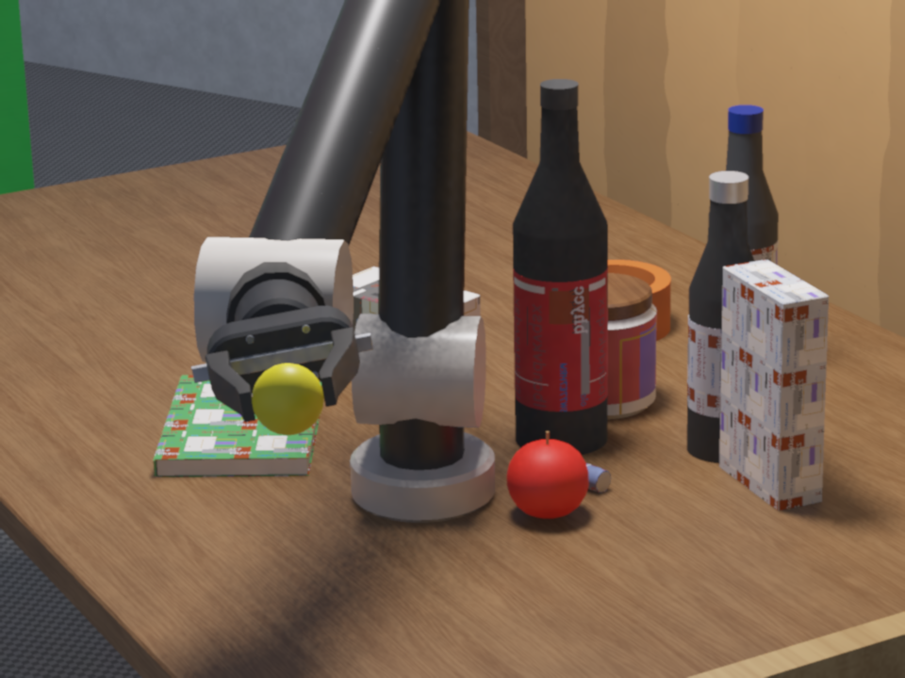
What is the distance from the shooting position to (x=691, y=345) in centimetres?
200.7

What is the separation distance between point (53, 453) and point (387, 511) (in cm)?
31.4

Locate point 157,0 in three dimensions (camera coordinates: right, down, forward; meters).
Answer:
(-0.646, -0.743, 5.539)

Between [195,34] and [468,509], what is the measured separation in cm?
370.4

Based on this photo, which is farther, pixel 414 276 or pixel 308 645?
pixel 414 276

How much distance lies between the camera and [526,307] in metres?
2.009

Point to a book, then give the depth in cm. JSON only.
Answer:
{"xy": [225, 441], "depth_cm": 204.5}

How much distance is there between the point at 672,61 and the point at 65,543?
3.597ft

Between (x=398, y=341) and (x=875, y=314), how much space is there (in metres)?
0.766

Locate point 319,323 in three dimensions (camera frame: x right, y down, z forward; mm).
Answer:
(-80, -9, 1516)

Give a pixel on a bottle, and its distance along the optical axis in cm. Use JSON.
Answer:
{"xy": [560, 289], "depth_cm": 199.0}

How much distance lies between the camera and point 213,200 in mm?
2701

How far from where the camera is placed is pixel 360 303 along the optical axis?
2201 millimetres

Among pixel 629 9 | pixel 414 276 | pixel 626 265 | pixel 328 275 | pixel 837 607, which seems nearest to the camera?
pixel 328 275

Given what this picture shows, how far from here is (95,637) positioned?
3140mm

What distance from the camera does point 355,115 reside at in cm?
176.0

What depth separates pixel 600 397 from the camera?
2041mm

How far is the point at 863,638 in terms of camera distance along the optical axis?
1.304 metres
